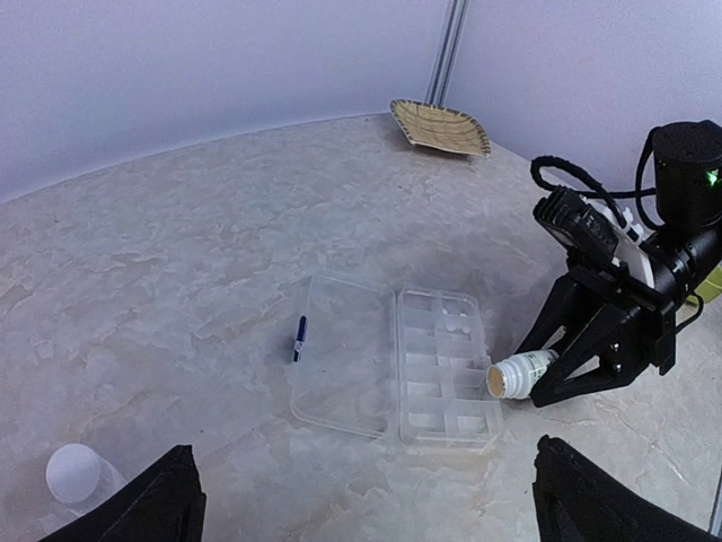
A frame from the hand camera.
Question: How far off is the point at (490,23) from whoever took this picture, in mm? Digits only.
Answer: 692

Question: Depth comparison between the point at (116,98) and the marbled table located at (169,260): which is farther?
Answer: point at (116,98)

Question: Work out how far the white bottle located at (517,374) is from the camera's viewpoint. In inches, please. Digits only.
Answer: 9.0

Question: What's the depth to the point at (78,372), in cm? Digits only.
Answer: 21.7

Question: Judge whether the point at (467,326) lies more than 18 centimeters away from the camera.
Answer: Yes

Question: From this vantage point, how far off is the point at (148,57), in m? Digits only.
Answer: 0.412

